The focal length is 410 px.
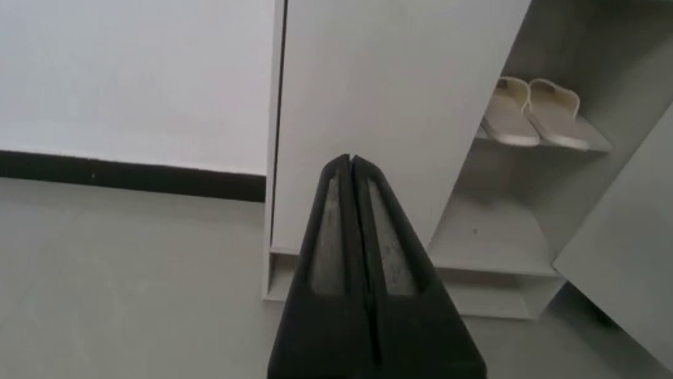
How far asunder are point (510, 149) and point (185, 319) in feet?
2.190

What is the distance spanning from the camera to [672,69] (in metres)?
0.514

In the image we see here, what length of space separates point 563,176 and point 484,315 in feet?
0.914

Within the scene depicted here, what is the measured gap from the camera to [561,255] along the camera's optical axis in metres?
0.661

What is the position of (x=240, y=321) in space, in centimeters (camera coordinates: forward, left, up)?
(67.8, 16.1, -22.0)

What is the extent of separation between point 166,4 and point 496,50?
1.654ft

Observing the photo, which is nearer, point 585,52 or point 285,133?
point 285,133

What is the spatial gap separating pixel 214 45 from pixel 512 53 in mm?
504

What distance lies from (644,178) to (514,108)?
0.186 m

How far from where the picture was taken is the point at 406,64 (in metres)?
0.429

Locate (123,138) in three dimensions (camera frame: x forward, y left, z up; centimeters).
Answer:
(78.7, 41.9, 10.0)

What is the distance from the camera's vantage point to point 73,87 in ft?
2.351

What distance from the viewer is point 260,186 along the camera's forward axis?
863mm

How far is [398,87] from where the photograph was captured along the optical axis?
0.444m

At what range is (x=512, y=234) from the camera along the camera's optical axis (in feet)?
2.400

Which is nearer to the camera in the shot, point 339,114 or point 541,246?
point 339,114

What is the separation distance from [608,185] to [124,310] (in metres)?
0.763

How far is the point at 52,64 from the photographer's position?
2.261 feet

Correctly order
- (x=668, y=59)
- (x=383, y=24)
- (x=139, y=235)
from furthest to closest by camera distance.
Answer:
(x=139, y=235) > (x=668, y=59) > (x=383, y=24)

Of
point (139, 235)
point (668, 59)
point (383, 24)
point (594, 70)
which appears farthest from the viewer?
point (139, 235)

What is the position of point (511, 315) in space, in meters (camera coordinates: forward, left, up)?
(0.760, -0.316, -0.228)

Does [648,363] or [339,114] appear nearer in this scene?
[339,114]

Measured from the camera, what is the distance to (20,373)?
56.7cm
